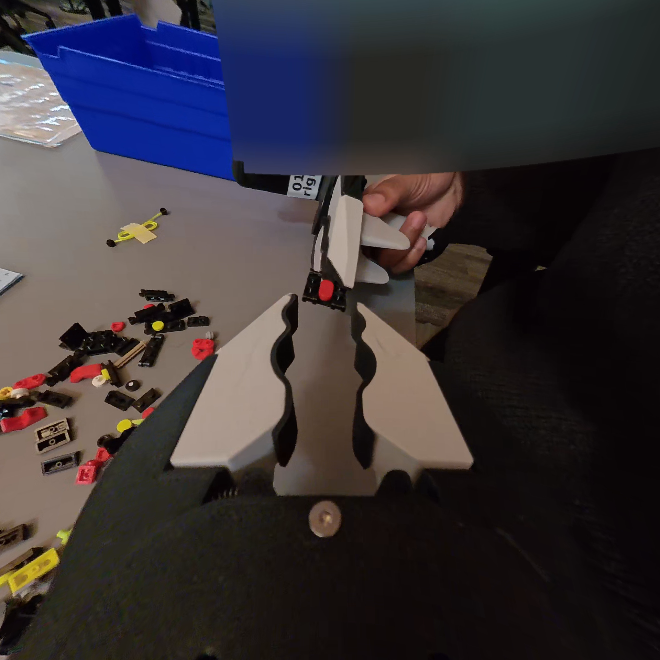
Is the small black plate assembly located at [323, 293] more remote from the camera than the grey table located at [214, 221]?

Nope

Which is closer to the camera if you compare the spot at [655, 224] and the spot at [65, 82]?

The spot at [655, 224]

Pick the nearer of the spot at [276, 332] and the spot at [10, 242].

The spot at [276, 332]

